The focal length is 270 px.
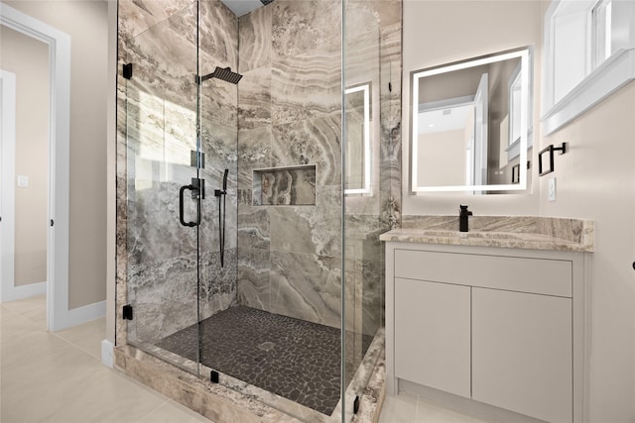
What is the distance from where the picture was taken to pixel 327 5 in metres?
2.23

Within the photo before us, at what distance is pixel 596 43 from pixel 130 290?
287 cm

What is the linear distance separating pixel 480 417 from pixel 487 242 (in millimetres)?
876

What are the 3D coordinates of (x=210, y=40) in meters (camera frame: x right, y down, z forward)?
(-0.86, -1.38, 2.16)

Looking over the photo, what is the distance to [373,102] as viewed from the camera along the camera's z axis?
1.64m

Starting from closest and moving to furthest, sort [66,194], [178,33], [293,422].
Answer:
[293,422], [178,33], [66,194]

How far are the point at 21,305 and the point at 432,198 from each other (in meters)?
4.05

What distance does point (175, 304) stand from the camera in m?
1.78

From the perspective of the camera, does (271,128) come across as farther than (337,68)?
Yes

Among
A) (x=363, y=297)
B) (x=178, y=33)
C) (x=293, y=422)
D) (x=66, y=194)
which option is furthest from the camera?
(x=66, y=194)

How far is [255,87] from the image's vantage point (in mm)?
2426

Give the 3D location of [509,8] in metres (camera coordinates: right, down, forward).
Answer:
(1.22, -1.29, 1.70)

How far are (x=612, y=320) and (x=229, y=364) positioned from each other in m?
1.77

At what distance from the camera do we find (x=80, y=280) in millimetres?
2324

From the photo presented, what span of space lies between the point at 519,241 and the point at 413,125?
1.10 metres

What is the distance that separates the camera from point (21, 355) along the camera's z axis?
1806 millimetres

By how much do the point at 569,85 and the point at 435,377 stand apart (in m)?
1.67

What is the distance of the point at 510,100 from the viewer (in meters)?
1.73

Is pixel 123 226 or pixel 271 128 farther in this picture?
pixel 271 128

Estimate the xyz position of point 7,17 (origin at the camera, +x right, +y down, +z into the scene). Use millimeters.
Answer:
(-2244, -1408, 1941)

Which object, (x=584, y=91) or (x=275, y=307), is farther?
(x=275, y=307)

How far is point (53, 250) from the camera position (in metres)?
2.15

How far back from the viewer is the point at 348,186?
122 cm
